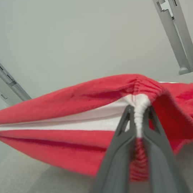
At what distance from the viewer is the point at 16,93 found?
4.213 ft

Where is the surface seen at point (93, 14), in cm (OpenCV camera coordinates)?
(-1.1, -32.9, 71.7)

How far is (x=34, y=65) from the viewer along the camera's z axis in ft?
3.530

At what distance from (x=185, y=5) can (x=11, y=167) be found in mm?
679

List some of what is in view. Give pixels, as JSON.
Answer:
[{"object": "garment", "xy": [75, 117]}]

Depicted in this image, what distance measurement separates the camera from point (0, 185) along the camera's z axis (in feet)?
1.439

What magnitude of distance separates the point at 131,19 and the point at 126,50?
128mm

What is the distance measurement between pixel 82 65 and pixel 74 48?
0.293 feet

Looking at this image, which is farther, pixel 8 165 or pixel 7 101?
pixel 7 101

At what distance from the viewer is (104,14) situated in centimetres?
69.4

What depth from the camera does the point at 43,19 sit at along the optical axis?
2.804 feet

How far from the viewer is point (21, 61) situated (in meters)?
1.106

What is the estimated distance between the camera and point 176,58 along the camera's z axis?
650 millimetres

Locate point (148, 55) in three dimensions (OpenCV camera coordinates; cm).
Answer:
(21.1, -17.1, 70.0)

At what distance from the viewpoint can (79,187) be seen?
0.269 meters

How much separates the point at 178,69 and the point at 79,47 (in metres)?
0.462

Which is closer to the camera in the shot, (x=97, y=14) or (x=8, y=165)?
(x=8, y=165)

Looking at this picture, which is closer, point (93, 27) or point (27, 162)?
point (27, 162)
